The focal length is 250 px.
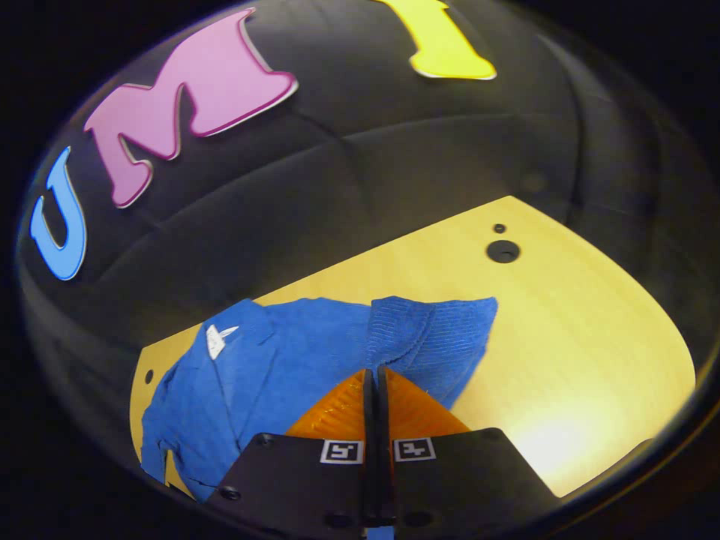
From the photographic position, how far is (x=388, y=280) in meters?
0.369

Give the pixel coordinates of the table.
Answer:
[580, 345]

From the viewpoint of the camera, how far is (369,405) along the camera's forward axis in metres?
0.096

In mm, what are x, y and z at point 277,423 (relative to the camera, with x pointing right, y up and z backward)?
(-98, -197, -210)

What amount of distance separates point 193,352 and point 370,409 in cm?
45.9

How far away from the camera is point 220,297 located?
1.449ft

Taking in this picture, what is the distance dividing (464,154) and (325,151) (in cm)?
23.3

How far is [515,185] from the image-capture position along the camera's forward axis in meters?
0.409

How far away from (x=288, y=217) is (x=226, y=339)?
0.893 ft

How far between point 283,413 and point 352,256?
12.87 inches

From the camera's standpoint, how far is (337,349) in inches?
11.35

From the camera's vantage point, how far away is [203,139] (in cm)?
22.9

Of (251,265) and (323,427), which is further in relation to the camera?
(251,265)

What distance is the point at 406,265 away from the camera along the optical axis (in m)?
0.382

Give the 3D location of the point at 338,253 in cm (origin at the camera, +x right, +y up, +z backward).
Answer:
(-3.9, 3.4, -44.1)

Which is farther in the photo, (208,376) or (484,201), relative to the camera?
(484,201)

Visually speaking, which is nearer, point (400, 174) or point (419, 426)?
point (419, 426)

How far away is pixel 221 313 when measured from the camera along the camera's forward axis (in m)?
0.430
